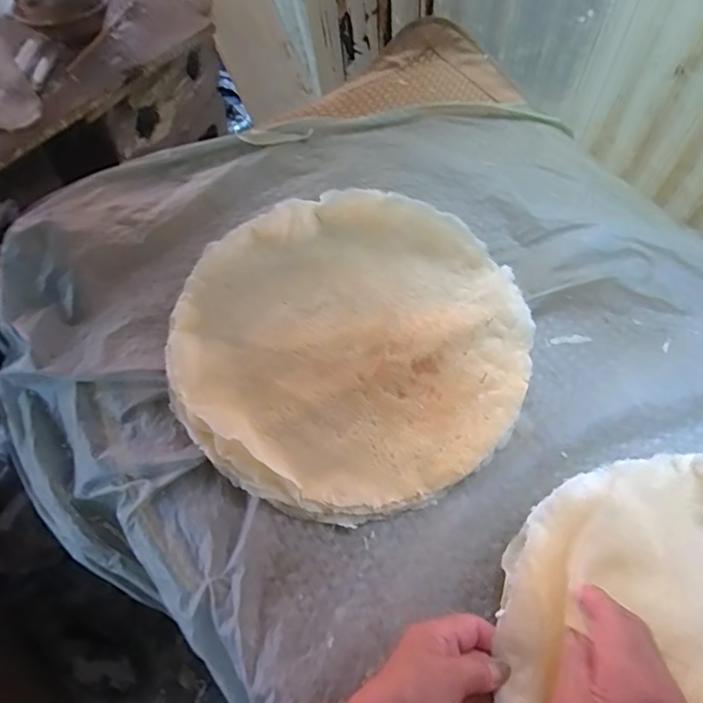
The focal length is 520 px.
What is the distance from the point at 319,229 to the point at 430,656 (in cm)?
44.0

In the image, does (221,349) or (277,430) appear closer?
(277,430)

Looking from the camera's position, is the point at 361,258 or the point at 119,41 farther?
the point at 119,41

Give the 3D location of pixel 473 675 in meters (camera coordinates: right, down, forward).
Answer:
(0.078, 0.208, 0.333)

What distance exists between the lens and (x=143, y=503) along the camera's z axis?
1.558 feet

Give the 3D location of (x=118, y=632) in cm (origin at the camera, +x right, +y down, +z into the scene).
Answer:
(-50.4, 60.8, 112.8)

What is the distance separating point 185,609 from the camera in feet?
1.438

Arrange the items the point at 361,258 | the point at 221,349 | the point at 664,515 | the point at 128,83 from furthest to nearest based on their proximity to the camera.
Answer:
the point at 128,83 > the point at 361,258 > the point at 221,349 > the point at 664,515

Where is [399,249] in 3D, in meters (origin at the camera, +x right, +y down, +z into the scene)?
(0.055, -0.116, 0.590)

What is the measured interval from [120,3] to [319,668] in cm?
100.4

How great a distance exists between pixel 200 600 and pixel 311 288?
0.320m

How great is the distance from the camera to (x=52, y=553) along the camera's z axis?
96.0 centimetres

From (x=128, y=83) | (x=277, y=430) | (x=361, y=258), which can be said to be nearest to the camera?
(x=277, y=430)

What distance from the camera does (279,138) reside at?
69.7 cm

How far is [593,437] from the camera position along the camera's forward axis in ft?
1.563

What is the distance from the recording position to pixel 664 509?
0.403 metres

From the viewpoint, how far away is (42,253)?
59.1cm

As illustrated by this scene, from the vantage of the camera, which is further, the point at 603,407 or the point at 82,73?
the point at 82,73

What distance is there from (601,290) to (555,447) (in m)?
0.198

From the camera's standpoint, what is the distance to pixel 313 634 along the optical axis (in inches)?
15.85

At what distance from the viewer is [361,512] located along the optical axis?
0.448 metres

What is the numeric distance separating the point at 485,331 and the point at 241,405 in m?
0.253

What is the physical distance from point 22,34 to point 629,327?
3.123 ft
